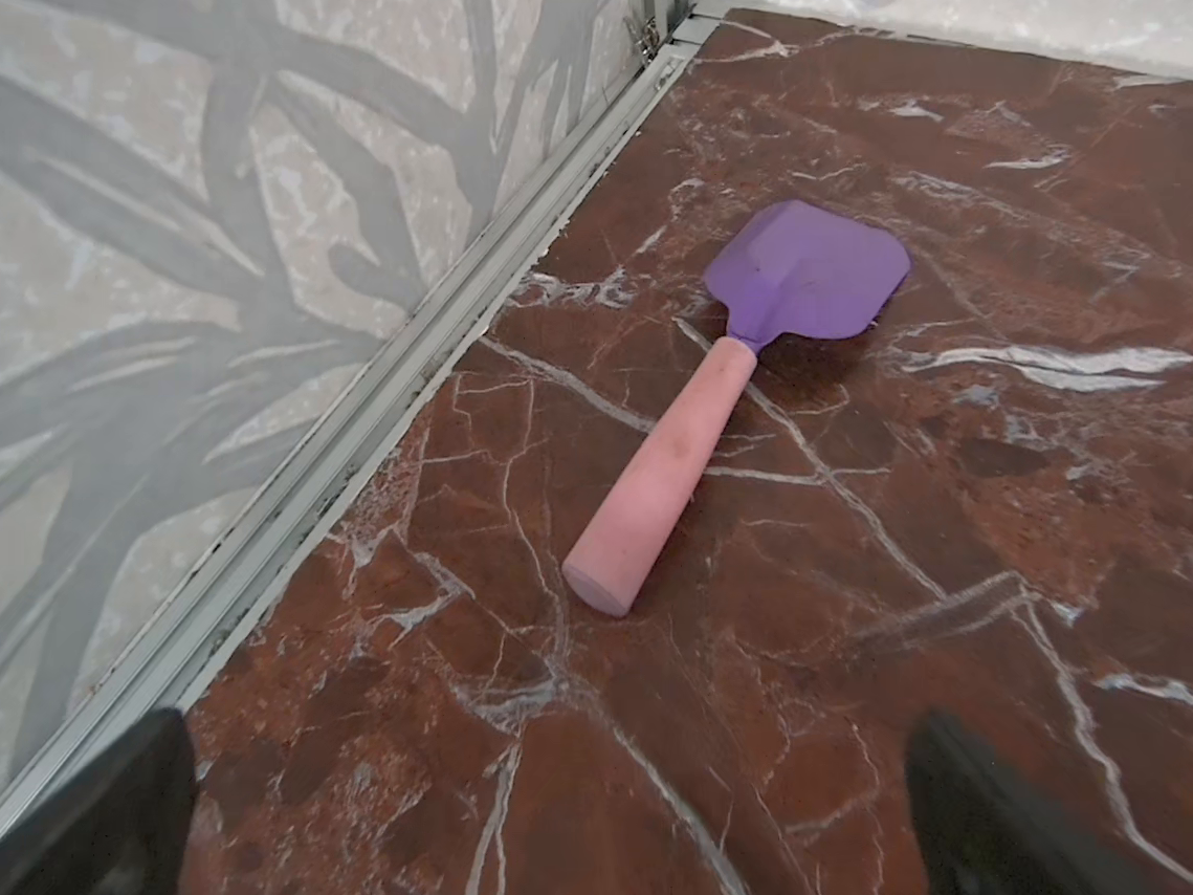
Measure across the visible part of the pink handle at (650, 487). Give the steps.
Actual size ≈ 10.4 cm
Edges: (587, 602), (733, 337)
Apparent size = √((733 - 587)² + (602 - 337)²) = 303 px
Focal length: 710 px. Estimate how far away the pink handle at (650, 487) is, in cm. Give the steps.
Distance = focal length × actual size / apparent size = 710 × 10.4 / 303 = 24.4 cm
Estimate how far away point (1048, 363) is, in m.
0.270
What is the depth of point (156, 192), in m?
0.264
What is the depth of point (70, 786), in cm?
7.7
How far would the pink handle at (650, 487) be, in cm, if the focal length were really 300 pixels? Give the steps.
Distance = focal length × actual size / apparent size = 300 × 10.4 / 303 = 10.3 cm
